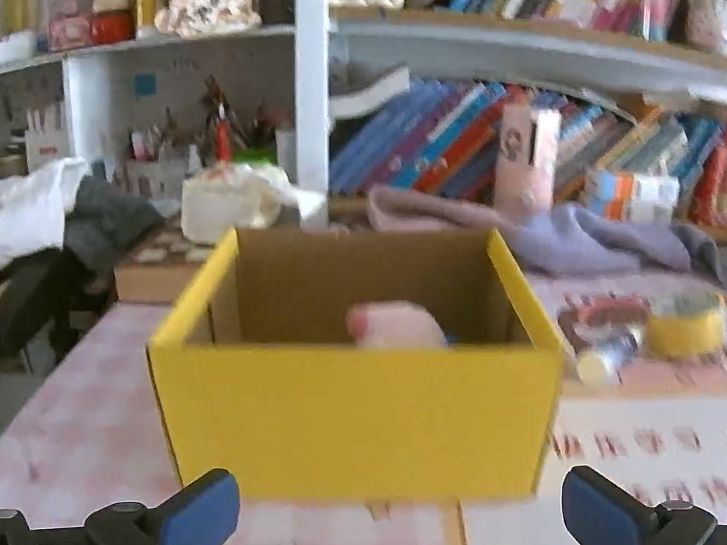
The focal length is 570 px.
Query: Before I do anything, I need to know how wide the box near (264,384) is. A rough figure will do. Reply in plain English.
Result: roughly 234 mm
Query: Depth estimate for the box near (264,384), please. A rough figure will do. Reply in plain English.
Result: About 310 mm from the camera.
